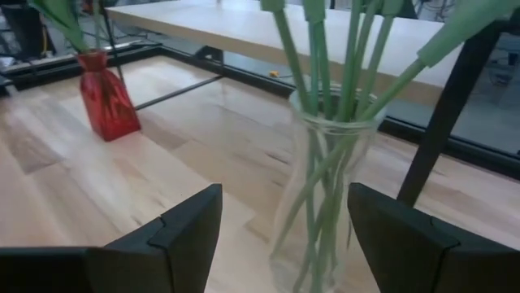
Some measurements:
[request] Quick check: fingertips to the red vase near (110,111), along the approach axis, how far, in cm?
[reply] Still 23.9 centimeters.
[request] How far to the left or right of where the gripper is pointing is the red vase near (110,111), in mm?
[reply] About 206 millimeters to the left, I think.
